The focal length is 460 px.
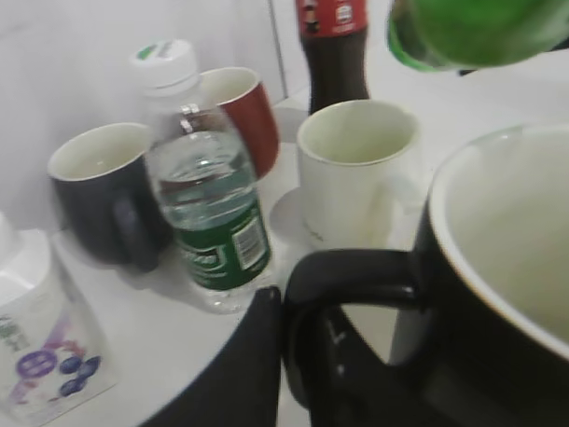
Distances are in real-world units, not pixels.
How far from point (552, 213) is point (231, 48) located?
1.366 ft

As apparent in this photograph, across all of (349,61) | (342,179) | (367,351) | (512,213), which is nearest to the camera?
(367,351)

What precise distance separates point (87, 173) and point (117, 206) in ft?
0.238

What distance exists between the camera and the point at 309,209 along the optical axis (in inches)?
12.68

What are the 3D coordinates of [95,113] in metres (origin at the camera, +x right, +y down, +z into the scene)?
(-0.167, -0.089, 0.406)

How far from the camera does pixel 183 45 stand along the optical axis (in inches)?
9.01

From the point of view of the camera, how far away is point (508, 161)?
0.397 feet

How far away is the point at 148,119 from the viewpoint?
9.75 inches

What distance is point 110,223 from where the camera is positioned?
0.327 m

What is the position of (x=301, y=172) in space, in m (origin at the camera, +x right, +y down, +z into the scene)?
(0.012, -0.028, 0.312)

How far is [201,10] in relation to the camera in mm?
441

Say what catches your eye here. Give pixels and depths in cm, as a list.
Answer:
- white mug [358, 169]: 27.5 cm
- cola bottle [332, 43]: 38.3 cm
- dark red mug [246, 108]: 39.4 cm
- dark grey mug [106, 192]: 31.9 cm

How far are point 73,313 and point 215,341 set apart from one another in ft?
0.290

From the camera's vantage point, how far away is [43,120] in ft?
1.236

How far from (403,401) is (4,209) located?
398mm

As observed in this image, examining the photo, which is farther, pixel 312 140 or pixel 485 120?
pixel 485 120

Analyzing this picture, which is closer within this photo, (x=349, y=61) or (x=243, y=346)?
(x=243, y=346)

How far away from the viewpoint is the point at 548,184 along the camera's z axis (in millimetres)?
126
